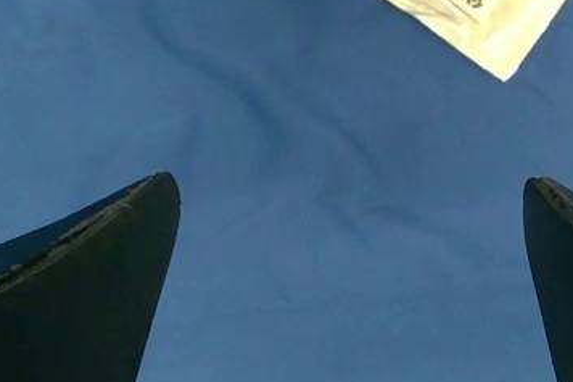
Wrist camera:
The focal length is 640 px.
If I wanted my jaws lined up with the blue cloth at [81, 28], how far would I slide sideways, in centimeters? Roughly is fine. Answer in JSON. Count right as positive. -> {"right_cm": -11}
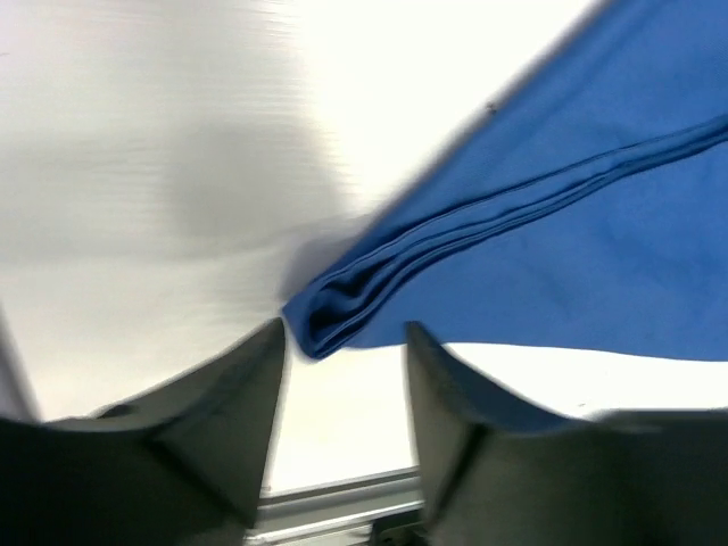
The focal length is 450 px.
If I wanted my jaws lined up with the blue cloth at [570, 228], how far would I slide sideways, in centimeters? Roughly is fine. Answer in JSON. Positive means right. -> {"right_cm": 10}
